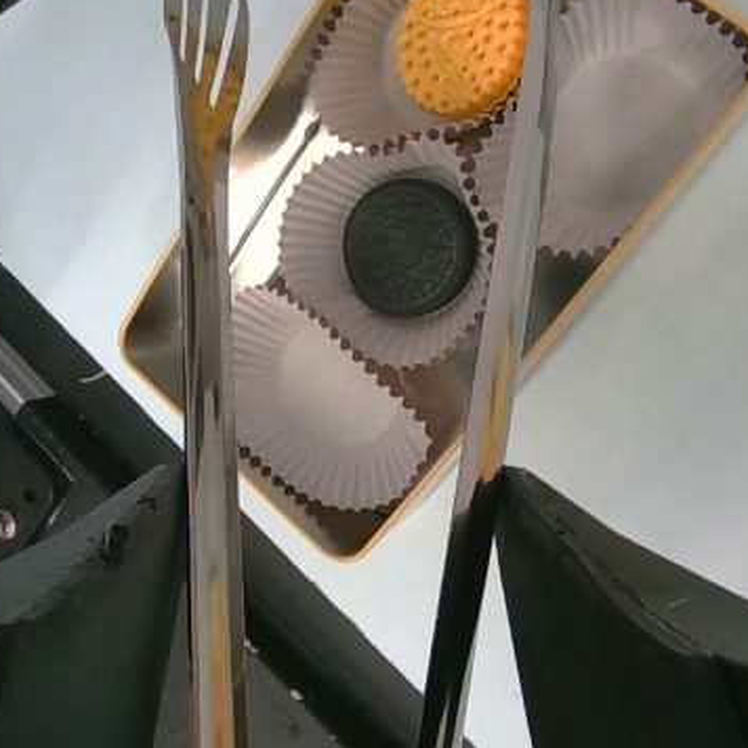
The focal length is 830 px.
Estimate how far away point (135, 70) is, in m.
0.33
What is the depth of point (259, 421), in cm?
29.3
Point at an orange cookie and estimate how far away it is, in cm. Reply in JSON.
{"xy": [461, 34], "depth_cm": 25.2}
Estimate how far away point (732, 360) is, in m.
0.25
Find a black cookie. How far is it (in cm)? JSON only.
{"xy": [410, 246], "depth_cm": 27.3}
